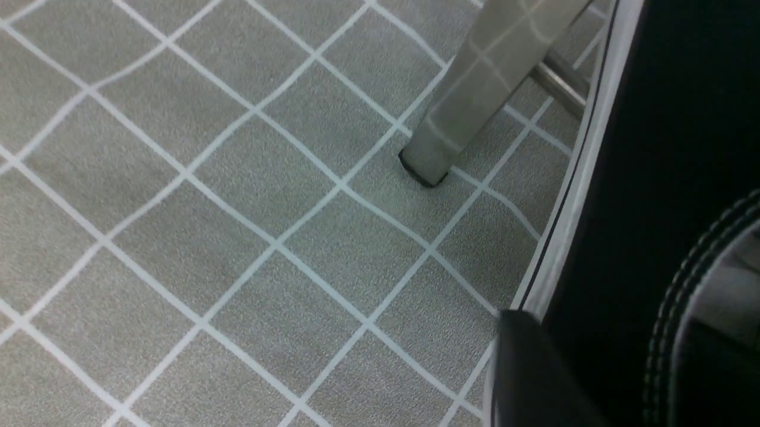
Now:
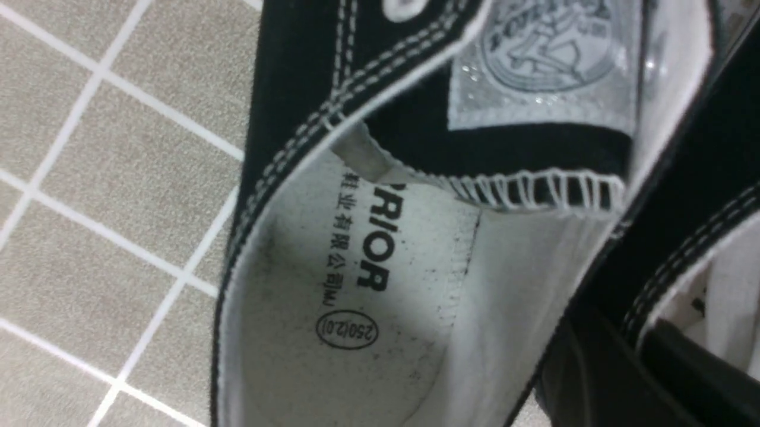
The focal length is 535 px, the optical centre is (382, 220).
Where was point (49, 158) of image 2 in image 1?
out of view
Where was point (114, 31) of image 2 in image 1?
out of view
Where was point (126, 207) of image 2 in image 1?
out of view
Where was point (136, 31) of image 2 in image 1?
out of view
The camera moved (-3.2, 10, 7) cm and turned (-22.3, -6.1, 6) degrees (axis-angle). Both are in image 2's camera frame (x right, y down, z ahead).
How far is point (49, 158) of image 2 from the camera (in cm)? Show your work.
Same point in image 1: out of view, so can't triangulate
Depth by eye ~ 14.4 cm
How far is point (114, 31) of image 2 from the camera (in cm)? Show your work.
Same point in image 1: out of view, so can't triangulate
Depth by eye ~ 14.2 cm
